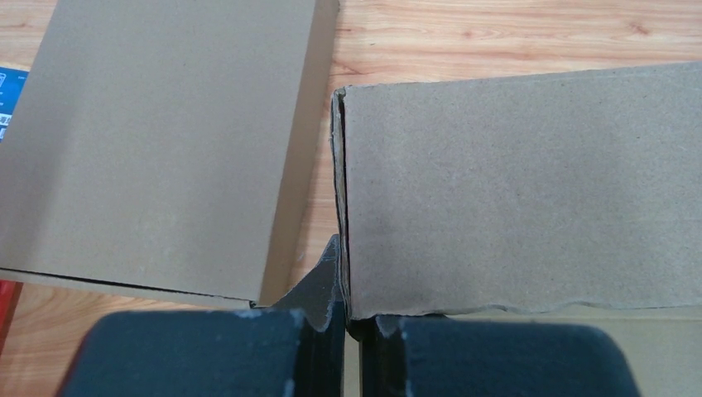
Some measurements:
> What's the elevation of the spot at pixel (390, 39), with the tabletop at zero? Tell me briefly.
The spot at pixel (390, 39) is 0.0 cm above the tabletop.
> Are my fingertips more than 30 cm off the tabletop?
no
